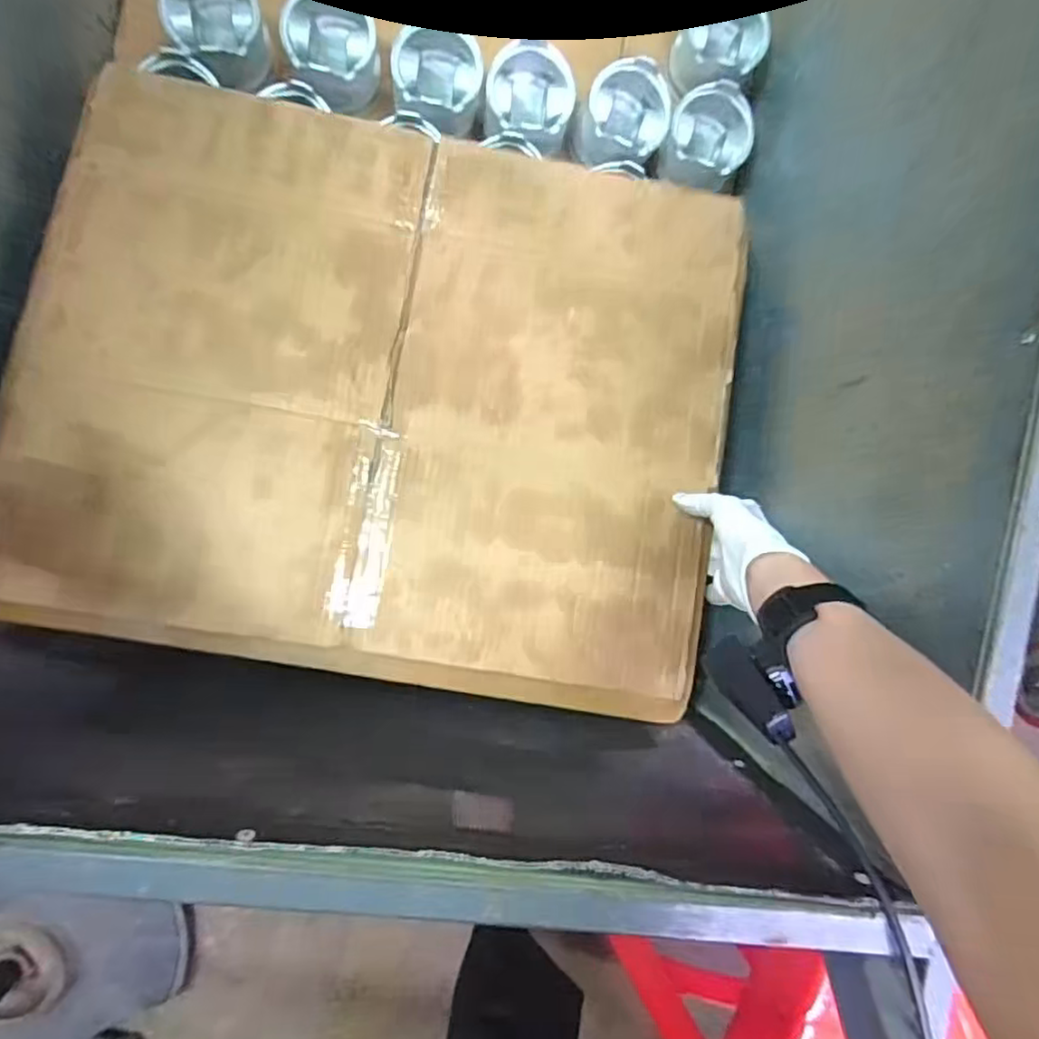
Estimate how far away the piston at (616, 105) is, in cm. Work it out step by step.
Edge pixels: (642, 57), (642, 167)
Physical size ≈ 12.0 cm
Apparent size = 167 - 57 = 110 px
Focal length ≈ 640 px
Distance = focal length × physical size / apparent size = 640 × 12.0 / 110 = 69.8 cm
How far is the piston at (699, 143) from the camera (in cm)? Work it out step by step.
Edge pixels: (713, 81), (713, 192)
Physical size ≈ 12.3 cm
Apparent size = 192 - 81 = 111 px
Distance = focal length × physical size / apparent size = 640 × 12.3 / 111 = 70.9 cm
